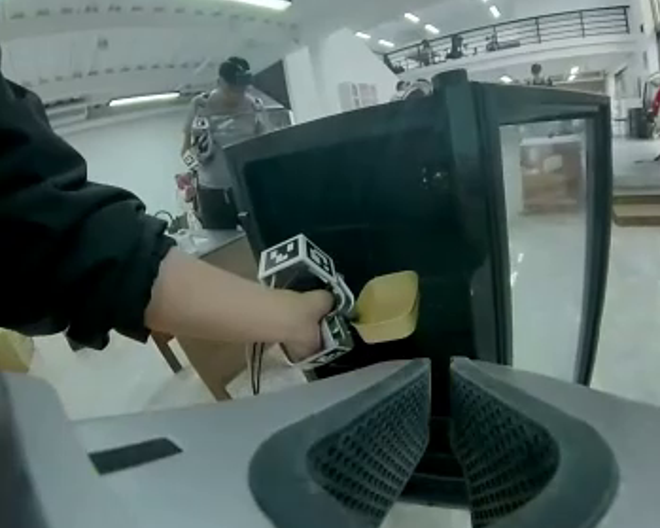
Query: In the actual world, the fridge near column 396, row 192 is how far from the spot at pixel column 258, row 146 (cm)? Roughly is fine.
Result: About 21 cm apart.
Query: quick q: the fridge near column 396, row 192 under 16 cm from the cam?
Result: No.
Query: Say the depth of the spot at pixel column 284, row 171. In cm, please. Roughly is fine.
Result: The spot at pixel column 284, row 171 sits about 45 cm away.
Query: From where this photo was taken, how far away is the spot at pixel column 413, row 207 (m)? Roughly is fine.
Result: About 0.39 m from the camera.
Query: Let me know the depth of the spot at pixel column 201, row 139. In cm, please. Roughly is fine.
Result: About 156 cm from the camera.
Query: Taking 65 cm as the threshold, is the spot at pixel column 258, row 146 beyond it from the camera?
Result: No.
